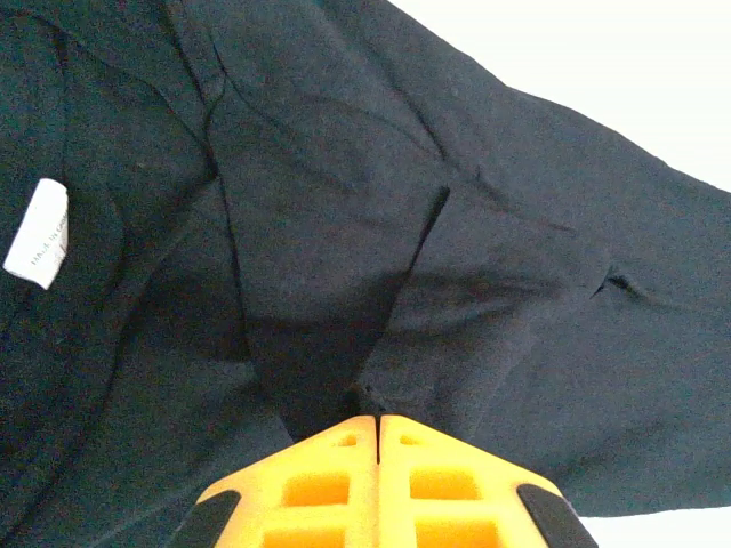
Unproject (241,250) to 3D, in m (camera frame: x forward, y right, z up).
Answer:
(0.187, -0.054, 0.010)

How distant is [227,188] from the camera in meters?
0.188

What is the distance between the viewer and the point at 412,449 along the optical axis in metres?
0.075

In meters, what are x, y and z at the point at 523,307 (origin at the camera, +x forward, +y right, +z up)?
(0.230, 0.080, -0.017)

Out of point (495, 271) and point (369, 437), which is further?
point (495, 271)

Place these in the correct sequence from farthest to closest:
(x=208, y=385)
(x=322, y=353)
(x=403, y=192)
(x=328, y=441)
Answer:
(x=403, y=192)
(x=322, y=353)
(x=208, y=385)
(x=328, y=441)

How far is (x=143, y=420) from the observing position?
161 millimetres

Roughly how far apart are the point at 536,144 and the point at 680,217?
0.128 m

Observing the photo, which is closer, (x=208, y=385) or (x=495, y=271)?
(x=208, y=385)

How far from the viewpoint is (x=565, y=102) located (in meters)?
0.296

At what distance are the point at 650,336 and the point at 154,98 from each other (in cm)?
30.9

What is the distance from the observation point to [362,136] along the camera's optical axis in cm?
21.0

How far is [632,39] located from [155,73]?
359 mm

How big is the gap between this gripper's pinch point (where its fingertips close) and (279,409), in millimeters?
94

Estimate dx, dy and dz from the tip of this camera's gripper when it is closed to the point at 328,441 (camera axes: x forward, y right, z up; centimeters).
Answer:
(-1.5, -0.9, 0.5)

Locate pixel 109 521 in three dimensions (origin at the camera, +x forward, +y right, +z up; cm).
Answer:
(15.0, -8.9, -8.4)

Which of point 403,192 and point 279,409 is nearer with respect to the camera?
point 279,409

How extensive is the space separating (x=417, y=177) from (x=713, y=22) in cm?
42.0

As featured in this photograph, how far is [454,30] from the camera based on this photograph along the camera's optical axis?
0.258 m

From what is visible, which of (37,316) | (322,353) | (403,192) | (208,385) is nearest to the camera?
(37,316)

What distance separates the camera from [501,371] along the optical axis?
0.209 metres

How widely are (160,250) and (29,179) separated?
0.157 feet

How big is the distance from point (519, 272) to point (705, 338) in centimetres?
16.6

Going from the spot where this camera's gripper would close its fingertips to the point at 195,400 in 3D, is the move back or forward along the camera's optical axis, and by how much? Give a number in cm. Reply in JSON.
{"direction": "forward", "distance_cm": 7.5}

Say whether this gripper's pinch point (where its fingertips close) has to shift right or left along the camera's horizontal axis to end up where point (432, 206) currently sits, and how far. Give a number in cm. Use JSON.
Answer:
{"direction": "right", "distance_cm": 3.0}

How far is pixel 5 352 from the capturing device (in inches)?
5.60

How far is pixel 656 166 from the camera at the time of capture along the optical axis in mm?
296
